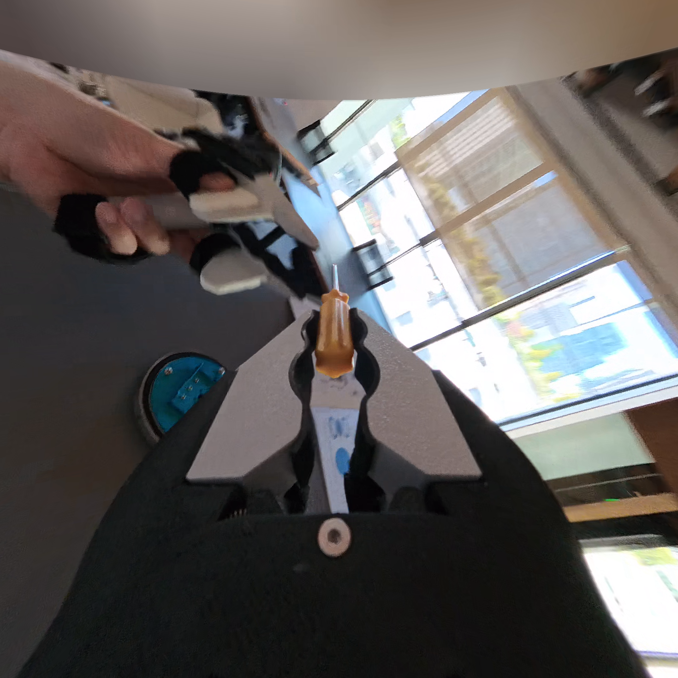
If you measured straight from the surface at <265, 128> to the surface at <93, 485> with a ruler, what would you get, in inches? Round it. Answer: About 99in apart.
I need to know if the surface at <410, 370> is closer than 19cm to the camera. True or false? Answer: True.
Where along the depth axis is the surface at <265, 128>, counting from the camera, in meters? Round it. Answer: 2.07m, roughly.
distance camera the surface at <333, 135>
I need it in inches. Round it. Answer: Depth: 179in.
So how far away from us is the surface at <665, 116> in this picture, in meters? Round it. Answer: Depth: 2.00m.
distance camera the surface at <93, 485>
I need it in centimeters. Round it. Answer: About 18cm from the camera.
